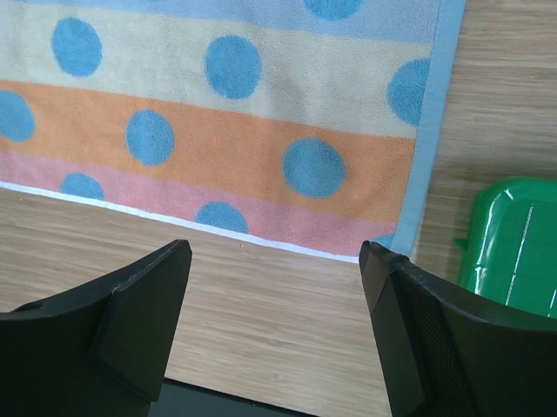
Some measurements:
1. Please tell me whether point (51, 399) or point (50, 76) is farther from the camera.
Point (50, 76).
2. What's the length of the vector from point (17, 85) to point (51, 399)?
12.7in.
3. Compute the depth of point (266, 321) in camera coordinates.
11.3in.
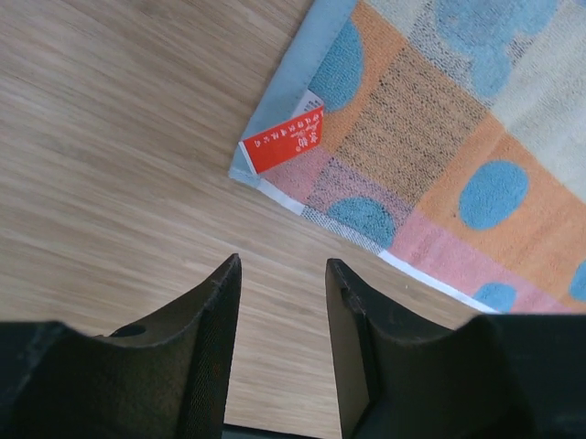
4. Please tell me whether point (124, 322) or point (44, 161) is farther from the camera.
Point (124, 322).
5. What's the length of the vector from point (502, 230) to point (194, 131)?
7.8in.
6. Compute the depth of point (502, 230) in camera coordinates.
9.1in.
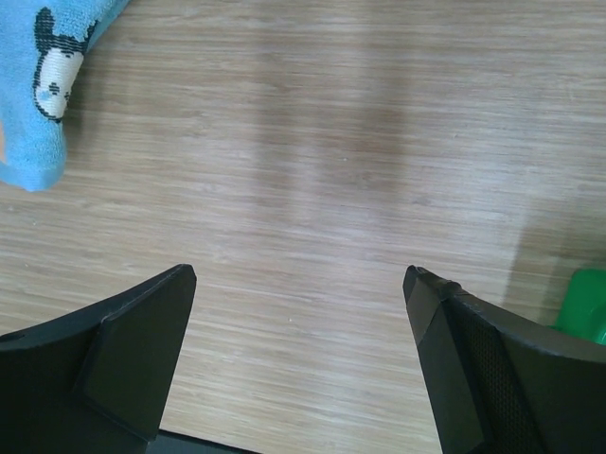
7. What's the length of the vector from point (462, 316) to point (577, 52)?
6.2in.
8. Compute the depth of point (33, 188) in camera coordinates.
8.5in.
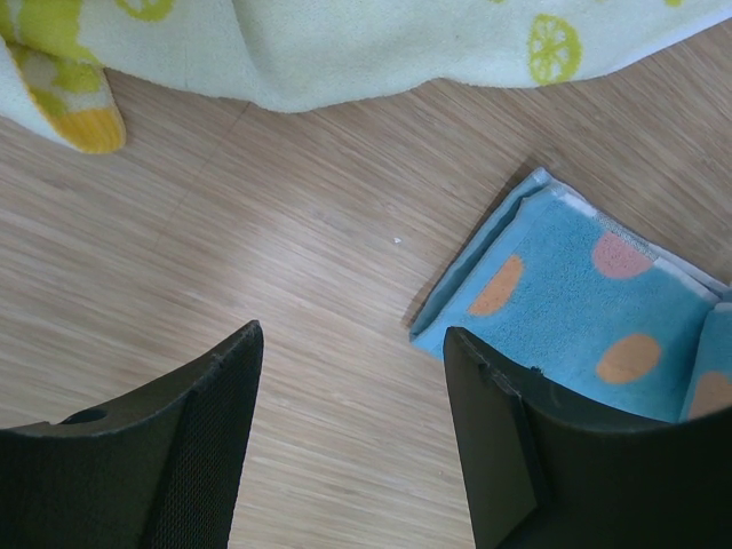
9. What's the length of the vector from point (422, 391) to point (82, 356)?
8.2in.
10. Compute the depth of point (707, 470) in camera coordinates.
1.7in.
